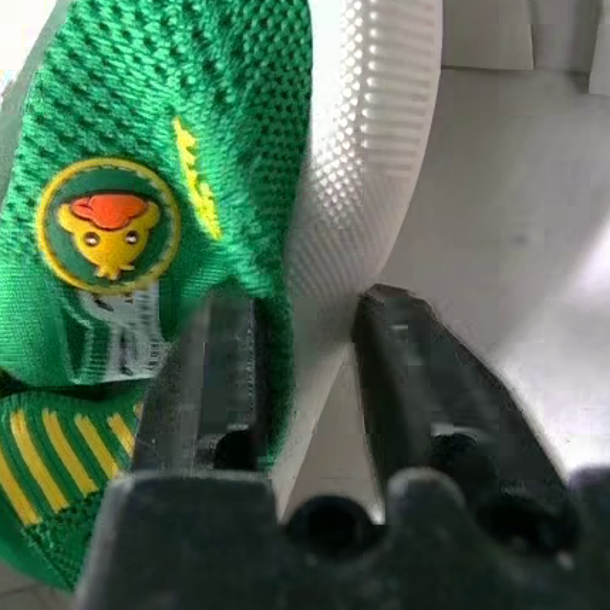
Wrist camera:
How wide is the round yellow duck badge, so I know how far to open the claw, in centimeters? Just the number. 2.8
